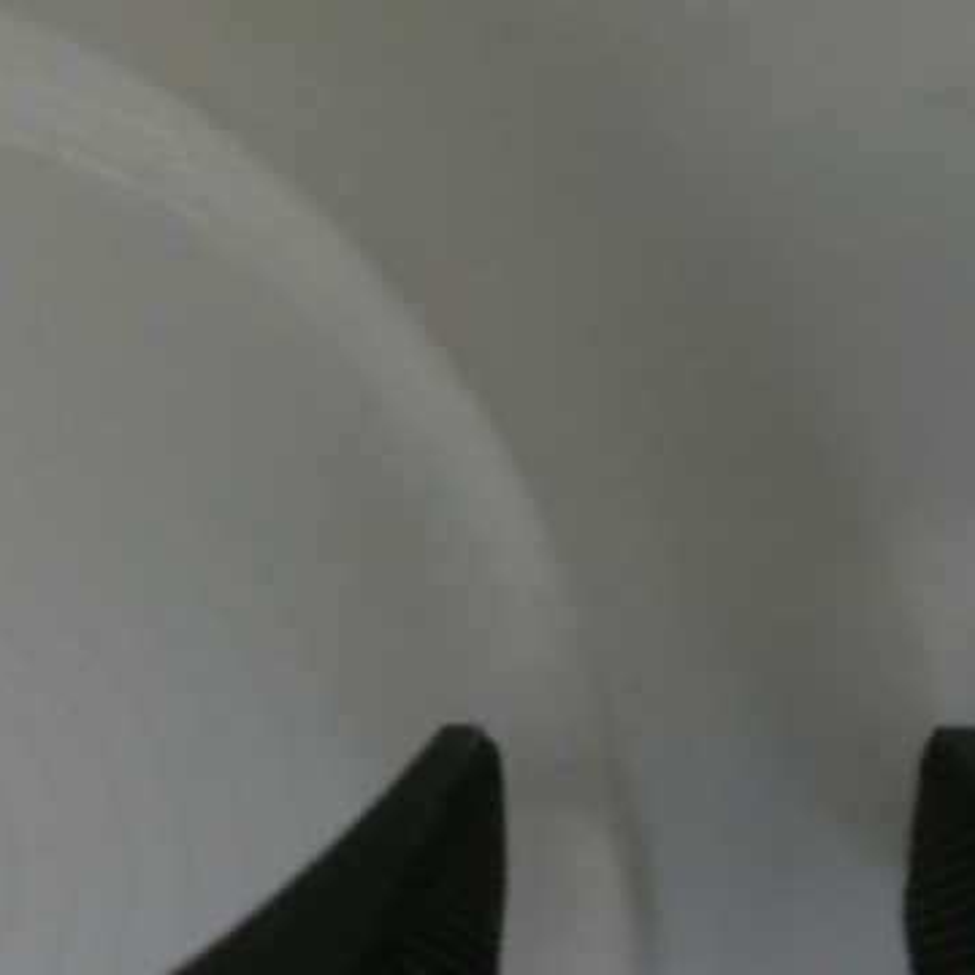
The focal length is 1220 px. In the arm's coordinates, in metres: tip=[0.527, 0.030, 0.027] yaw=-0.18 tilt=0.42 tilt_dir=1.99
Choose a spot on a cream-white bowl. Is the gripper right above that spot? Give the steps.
Cream-white bowl: at (98, 543)
Where the gripper would land: (731, 785)
Error right in the image ≈ -0.073 m
Error up in the image ≈ 0.024 m
Image right, in the arm's axes = (cos(yaw), sin(yaw)) = (cos(-0.18), sin(-0.18)) = (0.984, -0.179)
Image up, in the arm's axes = (-sin(yaw), cos(yaw)) = (0.179, 0.984)
Move = error right × image right + error up × image up = -0.073 × (0.984, -0.179) + 0.024 × (0.179, 0.984) = (-0.068, 0.037) m
Goal = tip + move = (0.527, 0.030) + (-0.068, 0.037) = (0.459, 0.067) m
Length of the move = √((-0.068)² + 0.037²) = 0.077 m
Lined up (within 0.02 m)? 0.077 ≥ 0.02, so no
